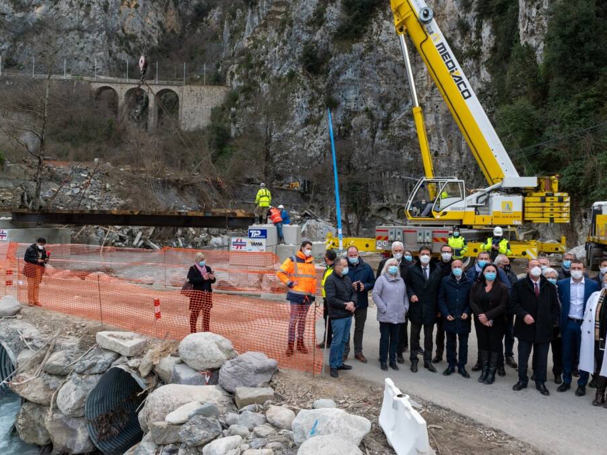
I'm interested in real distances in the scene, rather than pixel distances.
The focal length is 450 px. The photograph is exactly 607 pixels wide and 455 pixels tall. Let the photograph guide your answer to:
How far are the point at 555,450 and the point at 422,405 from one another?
136cm

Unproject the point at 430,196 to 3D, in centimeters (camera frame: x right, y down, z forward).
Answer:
(398, -99, 1411)

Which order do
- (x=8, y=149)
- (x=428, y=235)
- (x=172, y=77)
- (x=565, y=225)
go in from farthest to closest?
(x=172, y=77), (x=8, y=149), (x=565, y=225), (x=428, y=235)

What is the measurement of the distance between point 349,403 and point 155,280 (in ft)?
24.6

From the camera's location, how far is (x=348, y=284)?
5.93m

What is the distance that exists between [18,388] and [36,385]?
33 cm

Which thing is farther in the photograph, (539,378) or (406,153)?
(406,153)

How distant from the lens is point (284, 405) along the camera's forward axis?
17.2 feet

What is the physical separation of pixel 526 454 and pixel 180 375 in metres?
4.19

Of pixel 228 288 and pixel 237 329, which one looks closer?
pixel 237 329

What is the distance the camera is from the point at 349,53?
44170 mm

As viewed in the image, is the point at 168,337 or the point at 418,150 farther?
the point at 418,150

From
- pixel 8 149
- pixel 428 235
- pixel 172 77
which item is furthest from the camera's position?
pixel 172 77

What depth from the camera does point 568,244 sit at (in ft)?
68.8

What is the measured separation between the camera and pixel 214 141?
4785 cm

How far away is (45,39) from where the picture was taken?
154 ft

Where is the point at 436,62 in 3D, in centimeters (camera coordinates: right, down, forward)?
(399, -493, 1342)

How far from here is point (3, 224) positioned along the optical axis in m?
15.2

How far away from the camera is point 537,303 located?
5.50 m

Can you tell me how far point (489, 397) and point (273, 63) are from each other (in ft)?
155

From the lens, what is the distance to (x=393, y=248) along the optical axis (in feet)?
21.9

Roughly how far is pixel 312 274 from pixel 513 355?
3.21 metres

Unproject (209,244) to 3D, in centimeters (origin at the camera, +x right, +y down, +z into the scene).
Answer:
(-519, 96, 2511)
